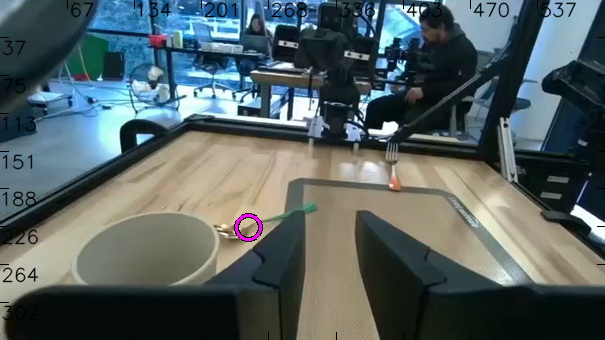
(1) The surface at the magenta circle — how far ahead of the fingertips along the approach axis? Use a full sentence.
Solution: Looking down the gripper's axis, the fingertips are behind the surface at the magenta circle by 26.3 cm.
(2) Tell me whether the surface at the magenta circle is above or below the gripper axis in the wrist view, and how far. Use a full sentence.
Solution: The vertical component of the surface at the magenta circle's offset from the gripper axis, in the wrist image, is 15.2 cm down.
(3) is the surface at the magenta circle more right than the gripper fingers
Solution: Nope.
